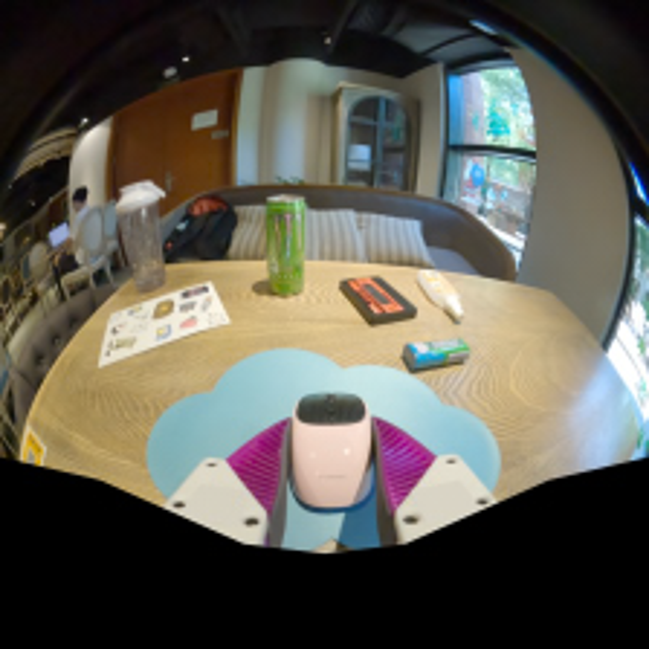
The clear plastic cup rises 0.201 meters from the tabletop.
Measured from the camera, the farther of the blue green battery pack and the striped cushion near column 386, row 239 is the striped cushion.
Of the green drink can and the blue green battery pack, the green drink can is taller.
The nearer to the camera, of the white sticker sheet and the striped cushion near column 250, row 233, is the white sticker sheet.
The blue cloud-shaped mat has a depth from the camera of 0.236 meters.
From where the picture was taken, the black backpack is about 1.117 meters away.
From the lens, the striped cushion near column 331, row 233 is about 1.117 meters away.
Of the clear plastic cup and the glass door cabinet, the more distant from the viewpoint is the glass door cabinet.
